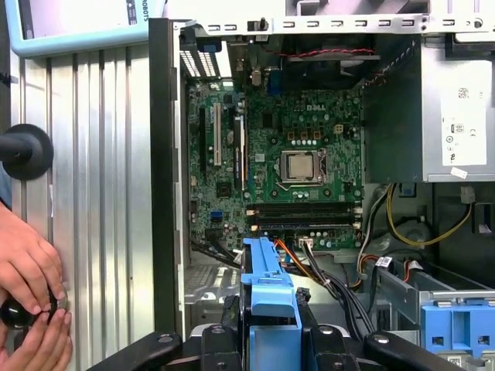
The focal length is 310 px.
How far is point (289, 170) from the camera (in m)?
0.428
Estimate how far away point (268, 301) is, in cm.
12.4
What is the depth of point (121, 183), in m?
0.454
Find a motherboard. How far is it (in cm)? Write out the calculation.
Position in the image: (275, 168)
Opposite edges: (189, 166), (361, 168)
Size in pixels = √((361 - 189)² + (168 - 166)²) = 172 px
True size ≈ 24.4 cm
Depth = focal length × true size / size in pixels = 310 × 24.4 / 172 = 44.0 cm
